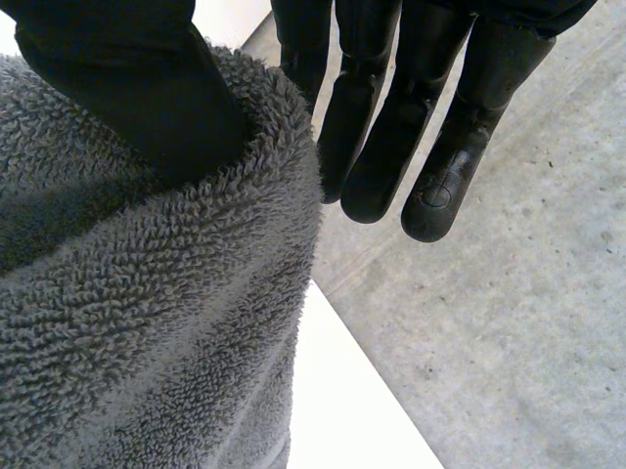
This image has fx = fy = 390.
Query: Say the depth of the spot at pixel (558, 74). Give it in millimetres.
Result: 584 mm
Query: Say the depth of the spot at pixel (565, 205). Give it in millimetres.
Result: 561 mm
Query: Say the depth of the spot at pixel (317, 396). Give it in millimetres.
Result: 478 mm
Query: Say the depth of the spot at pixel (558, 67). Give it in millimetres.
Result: 584 mm
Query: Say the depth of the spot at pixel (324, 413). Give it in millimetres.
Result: 464 mm
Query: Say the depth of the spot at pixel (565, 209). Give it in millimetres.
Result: 561 mm
